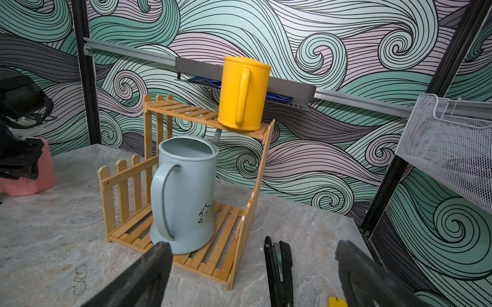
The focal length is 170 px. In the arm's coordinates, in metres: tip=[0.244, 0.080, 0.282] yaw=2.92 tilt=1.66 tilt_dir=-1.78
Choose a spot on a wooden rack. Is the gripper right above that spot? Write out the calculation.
Wooden rack: at (130, 234)
Going straight down, the gripper lands: below the picture
Gap right in the picture ≈ -0.226 m
Gap up in the picture ≈ 0.222 m
Picture right, in the arm's axes = (cos(yaw), sin(yaw)) = (cos(2.92), sin(2.92)) = (-0.976, 0.220)
Picture up, in the arm's axes = (-sin(yaw), cos(yaw)) = (-0.220, -0.976)
Move = gap right × picture right + gap up × picture up = -0.226 × (-0.976, 0.220) + 0.222 × (-0.220, -0.976) = (0.172, -0.266) m
Target = tip + move = (0.244, 0.080) + (0.172, -0.266) = (0.416, -0.186) m
Length of the move = √(0.172² + (-0.266)²) = 0.317 m
Lined up (within 0.02 m)? 0.317 ≥ 0.02, so no
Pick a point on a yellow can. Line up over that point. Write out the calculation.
Yellow can: at (245, 74)
Going straight down, the gripper lands: below the picture
Gap right in the picture ≈ -0.026 m
Gap up in the picture ≈ 0.244 m
Picture right, in the arm's axes = (cos(yaw), sin(yaw)) = (cos(2.92), sin(2.92)) = (-0.976, 0.220)
Picture up, in the arm's axes = (-sin(yaw), cos(yaw)) = (-0.220, -0.976)
Move = gap right × picture right + gap up × picture up = -0.026 × (-0.976, 0.220) + 0.244 × (-0.220, -0.976) = (-0.028, -0.244) m
Target = tip + move = (0.244, 0.080) + (-0.028, -0.244) = (0.216, -0.164) m
Length of the move = √((-0.028)² + (-0.244)²) = 0.246 m
Lined up before moving (within 0.02 m)? 0.246 ≥ 0.02, so no
